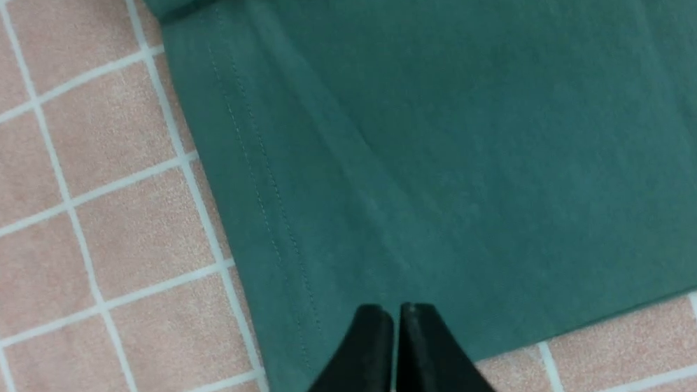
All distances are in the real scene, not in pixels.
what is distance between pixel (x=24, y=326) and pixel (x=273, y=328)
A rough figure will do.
roughly 10 cm
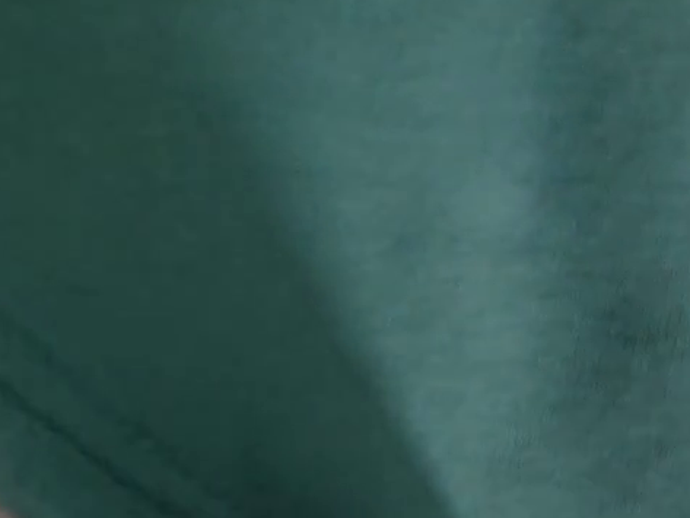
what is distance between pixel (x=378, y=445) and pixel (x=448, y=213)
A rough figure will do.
roughly 2 cm
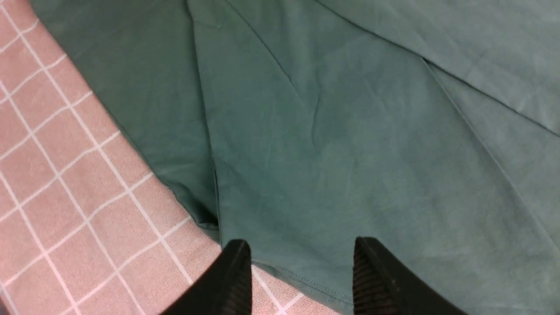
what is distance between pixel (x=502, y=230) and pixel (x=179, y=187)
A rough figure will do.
roughly 24 cm
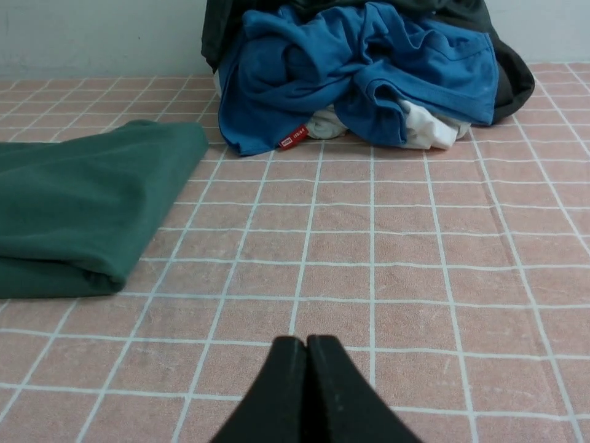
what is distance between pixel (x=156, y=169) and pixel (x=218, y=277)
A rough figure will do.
roughly 11 cm
